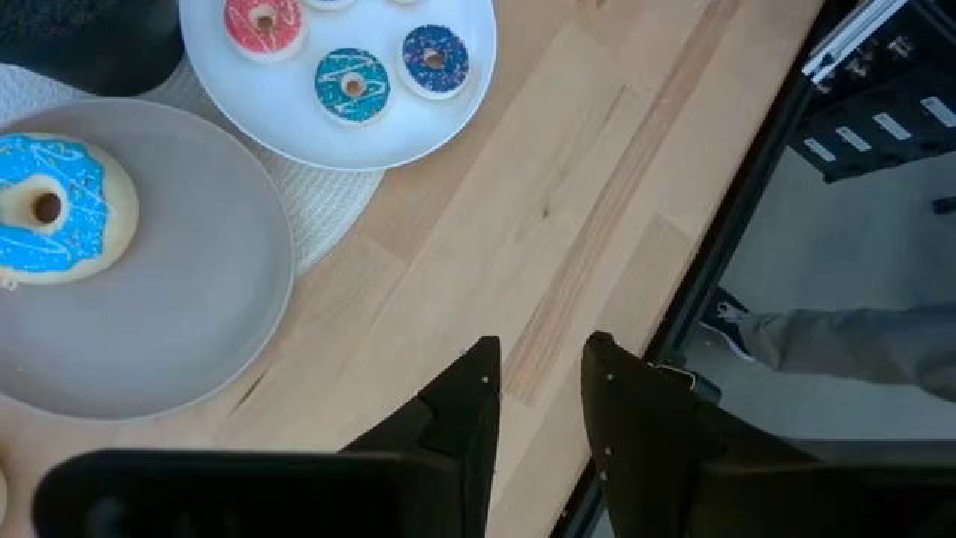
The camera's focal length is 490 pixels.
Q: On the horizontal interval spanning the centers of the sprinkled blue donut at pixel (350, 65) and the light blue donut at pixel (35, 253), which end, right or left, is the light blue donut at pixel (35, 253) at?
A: left
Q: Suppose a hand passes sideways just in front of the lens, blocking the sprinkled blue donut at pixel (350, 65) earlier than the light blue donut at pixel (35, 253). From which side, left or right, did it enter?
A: right
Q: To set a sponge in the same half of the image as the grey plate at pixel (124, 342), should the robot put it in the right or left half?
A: left
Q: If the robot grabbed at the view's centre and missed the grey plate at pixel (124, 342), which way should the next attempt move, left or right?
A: left
